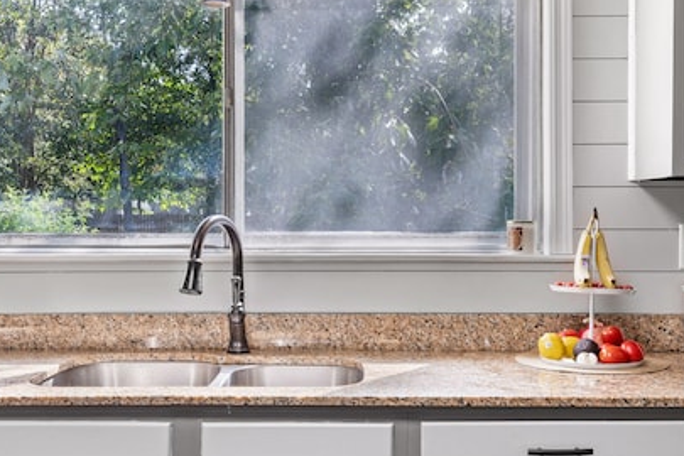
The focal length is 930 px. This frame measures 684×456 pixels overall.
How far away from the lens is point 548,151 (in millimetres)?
2440

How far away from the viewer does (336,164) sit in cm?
253

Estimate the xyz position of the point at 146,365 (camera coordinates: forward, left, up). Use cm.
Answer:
(233, 49, -35)

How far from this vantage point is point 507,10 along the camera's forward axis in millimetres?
2536

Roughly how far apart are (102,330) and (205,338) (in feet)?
0.87

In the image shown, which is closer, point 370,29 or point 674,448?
point 674,448

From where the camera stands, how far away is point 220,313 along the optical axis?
2.41 metres

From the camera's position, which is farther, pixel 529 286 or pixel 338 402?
pixel 529 286

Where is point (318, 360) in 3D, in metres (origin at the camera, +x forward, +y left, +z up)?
(2.29, 0.06, -0.33)

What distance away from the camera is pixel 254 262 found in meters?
2.42

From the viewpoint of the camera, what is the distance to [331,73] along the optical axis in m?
2.52

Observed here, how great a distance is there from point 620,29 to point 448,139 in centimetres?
53

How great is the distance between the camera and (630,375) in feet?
6.72

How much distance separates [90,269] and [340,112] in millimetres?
783

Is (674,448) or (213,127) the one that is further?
(213,127)

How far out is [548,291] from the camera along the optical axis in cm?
243

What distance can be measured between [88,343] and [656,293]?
1.48 metres

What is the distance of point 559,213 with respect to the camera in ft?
8.00

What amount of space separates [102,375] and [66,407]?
1.57 ft

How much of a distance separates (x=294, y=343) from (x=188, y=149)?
0.61 metres

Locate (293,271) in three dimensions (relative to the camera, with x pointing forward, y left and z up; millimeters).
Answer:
(2416, 128, -112)
